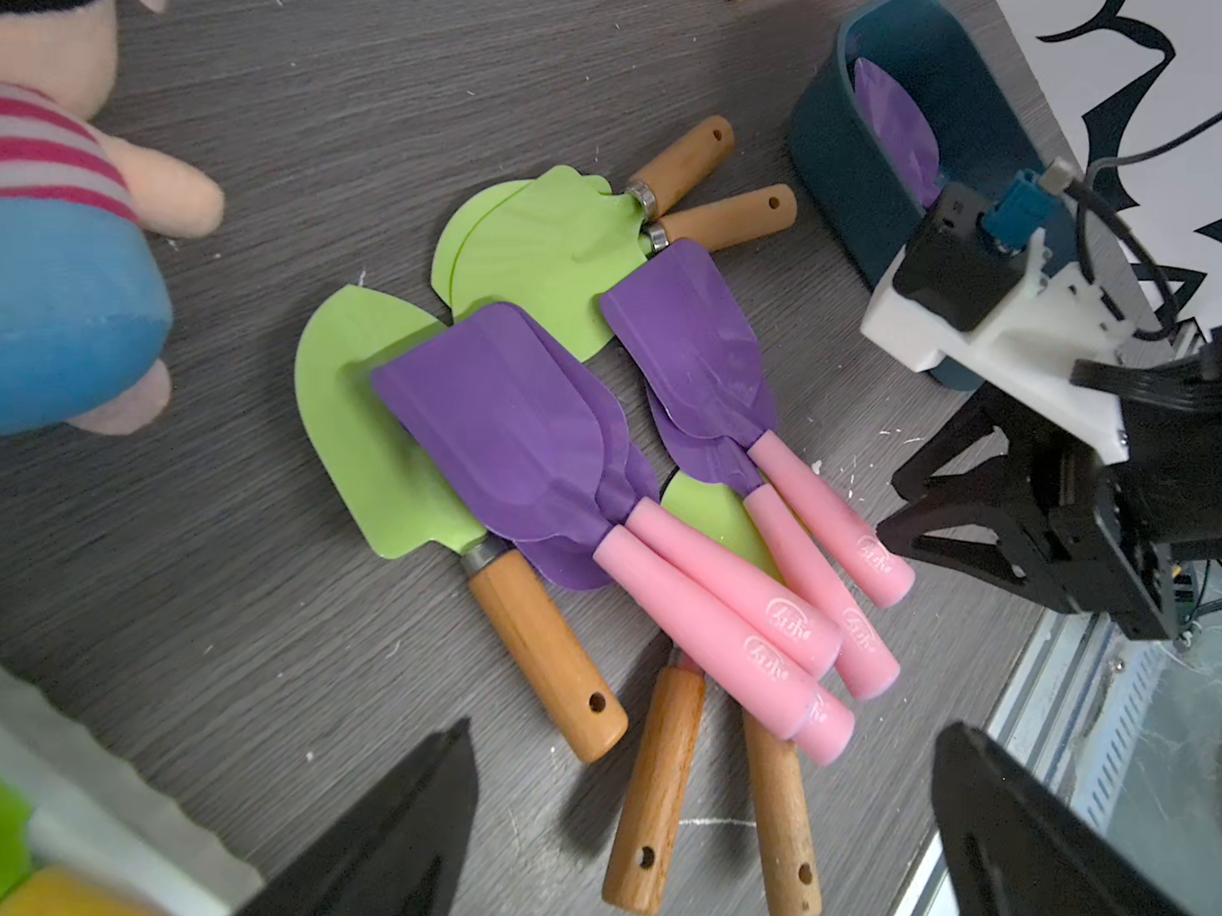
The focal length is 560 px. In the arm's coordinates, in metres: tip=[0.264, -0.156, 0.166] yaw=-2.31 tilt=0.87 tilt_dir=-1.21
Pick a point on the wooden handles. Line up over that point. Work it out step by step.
Wooden handles: at (546, 659)
Where the gripper would land: (528, 687)
Error right in the picture ≈ 0.005 m
Error up in the picture ≈ 0.008 m
Picture right, in the arm's axes = (cos(yaw), sin(yaw)) = (cos(-2.31), sin(-2.31)) = (-0.674, -0.739)
Picture up, in the arm's axes = (-sin(yaw), cos(yaw)) = (0.739, -0.674)
Move = error right * picture right + error up * picture up = 0.005 * (-0.674, -0.739) + 0.008 * (0.739, -0.674) = (0.003, -0.009) m
Goal = tip + move = (0.264, -0.156) + (0.003, -0.009) = (0.267, -0.165) m
Distance to move = sqrt(0.003^2 + (-0.009)^2) = 0.009 m
Lined up before the move (within 0.02 m)? 0.009 < 0.02, so yes
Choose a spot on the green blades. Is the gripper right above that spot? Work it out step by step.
Green blades: at (364, 418)
Where the gripper would land: (528, 687)
Error right in the picture ≈ -0.065 m
Error up in the picture ≈ 0.087 m
Picture right, in the arm's axes = (cos(yaw), sin(yaw)) = (cos(-2.31), sin(-2.31)) = (-0.674, -0.739)
Picture up, in the arm's axes = (-sin(yaw), cos(yaw)) = (0.739, -0.674)
Move = error right * picture right + error up * picture up = -0.065 * (-0.674, -0.739) + 0.087 * (0.739, -0.674) = (0.108, -0.011) m
Goal = tip + move = (0.264, -0.156) + (0.108, -0.011) = (0.372, -0.167) m
Distance to move = sqrt(0.108^2 + (-0.011)^2) = 0.109 m
Lined up (within 0.02 m)? 0.109 >= 0.02, so no
